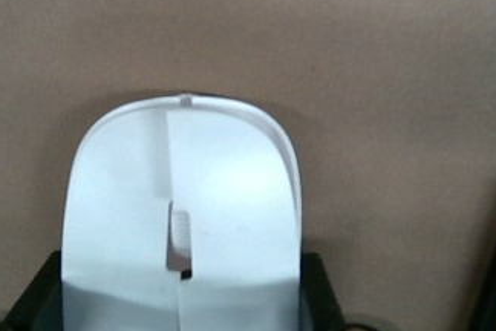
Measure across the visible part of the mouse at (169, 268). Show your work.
Physical size ~ 5.3 cm
Edge pixels: (62, 268), (299, 268)
Size in the image = 299 - 62 = 237 px
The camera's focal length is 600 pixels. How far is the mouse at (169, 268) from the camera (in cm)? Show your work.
Depth = focal length * physical size / size in the image = 600 * 5.3 / 237 = 13.4 cm
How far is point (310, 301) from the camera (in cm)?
13.5
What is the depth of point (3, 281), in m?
0.155
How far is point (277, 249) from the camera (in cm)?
13.0
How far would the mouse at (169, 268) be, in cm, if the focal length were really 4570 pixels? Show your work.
Depth = focal length * physical size / size in the image = 4570 * 5.3 / 237 = 102.2 cm
